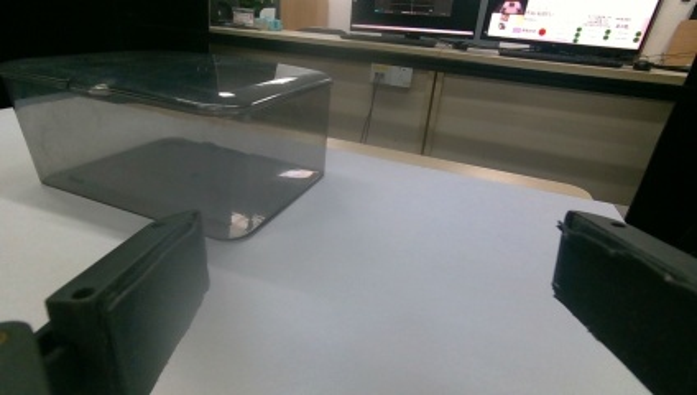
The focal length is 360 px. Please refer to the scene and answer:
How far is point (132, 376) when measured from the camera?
6.0 centimetres

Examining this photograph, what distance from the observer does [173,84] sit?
24.1 centimetres

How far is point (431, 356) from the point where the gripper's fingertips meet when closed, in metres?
0.110

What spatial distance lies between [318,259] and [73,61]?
261 mm

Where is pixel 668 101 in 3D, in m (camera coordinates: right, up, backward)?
(1.026, 0.306, -1.136)

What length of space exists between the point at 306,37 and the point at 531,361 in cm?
153.3

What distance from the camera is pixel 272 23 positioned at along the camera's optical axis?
72.82 inches

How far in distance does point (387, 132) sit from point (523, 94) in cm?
54.7

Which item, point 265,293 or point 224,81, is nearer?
point 265,293

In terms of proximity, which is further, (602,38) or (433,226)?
(602,38)

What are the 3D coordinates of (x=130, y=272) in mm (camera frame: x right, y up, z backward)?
(-38, -13, -63)

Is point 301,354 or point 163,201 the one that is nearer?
point 301,354

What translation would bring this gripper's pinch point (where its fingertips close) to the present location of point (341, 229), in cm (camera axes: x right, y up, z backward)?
(-1.4, -2.0, -17.5)

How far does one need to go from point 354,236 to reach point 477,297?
0.100 m

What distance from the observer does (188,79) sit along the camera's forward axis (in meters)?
0.254

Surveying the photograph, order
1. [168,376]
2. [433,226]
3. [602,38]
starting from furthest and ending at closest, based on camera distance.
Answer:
[602,38], [433,226], [168,376]

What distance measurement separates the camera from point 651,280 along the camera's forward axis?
0.064 metres

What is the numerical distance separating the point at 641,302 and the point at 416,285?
6.80 inches

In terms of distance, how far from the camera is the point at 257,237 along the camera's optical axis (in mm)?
269

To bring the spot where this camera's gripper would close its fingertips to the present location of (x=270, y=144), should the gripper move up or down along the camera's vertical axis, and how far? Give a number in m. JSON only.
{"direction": "up", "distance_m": 0.045}

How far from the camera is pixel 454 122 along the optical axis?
146.9 cm

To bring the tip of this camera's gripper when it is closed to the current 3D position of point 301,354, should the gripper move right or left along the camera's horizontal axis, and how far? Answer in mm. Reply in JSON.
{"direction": "left", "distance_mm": 32}

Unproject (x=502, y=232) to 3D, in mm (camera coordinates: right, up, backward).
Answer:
(130, -30, -300)

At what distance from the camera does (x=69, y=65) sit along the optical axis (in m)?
0.280

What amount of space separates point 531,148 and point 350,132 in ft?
2.454

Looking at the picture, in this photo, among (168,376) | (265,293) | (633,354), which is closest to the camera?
(633,354)

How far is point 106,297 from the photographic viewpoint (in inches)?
2.22
